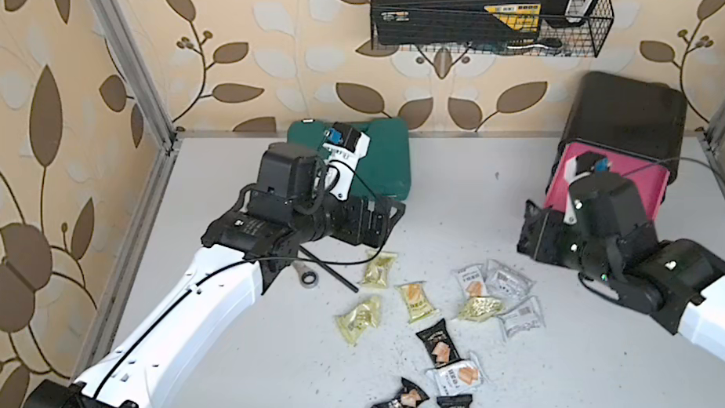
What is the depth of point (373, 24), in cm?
85.5
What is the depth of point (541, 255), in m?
0.701
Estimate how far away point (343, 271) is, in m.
1.025
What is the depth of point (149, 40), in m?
1.094
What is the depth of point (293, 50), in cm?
110.4
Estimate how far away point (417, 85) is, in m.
1.167
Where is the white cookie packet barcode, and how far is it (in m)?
(529, 315), 0.950 m
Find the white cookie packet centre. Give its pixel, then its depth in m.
(459, 377), 0.882 m
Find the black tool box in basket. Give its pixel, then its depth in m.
(442, 8), 0.834 m
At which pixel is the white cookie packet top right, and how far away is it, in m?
(502, 282), 0.982 m
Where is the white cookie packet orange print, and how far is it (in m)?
(472, 278), 0.993 m
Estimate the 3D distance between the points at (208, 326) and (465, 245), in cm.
61.5
